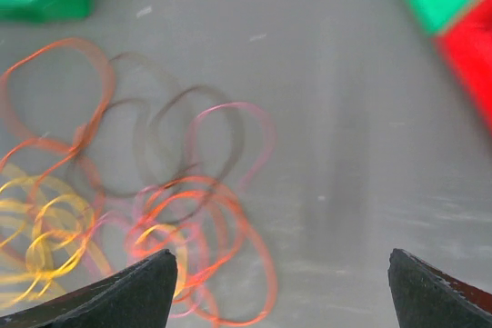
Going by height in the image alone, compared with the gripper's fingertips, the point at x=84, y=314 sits lower.
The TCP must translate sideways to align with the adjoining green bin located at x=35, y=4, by 20.4 cm left.
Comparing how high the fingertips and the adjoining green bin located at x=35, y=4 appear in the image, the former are lower.
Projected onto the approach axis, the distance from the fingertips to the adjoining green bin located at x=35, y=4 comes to 23.2 cm.
